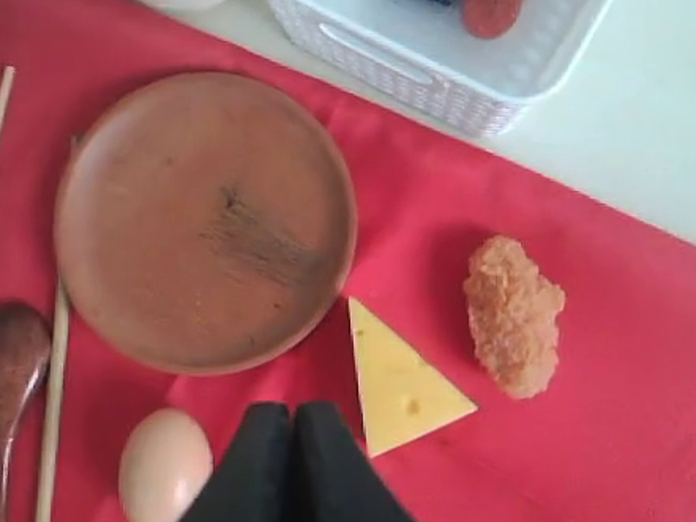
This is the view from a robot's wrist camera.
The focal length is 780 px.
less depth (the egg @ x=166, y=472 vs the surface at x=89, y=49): the egg @ x=166, y=472
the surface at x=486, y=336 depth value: 353 millimetres
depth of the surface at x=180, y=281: 377 millimetres
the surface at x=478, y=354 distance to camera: 356 millimetres
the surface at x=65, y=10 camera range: 397 millimetres
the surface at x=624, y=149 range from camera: 379 millimetres
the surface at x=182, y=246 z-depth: 379 millimetres
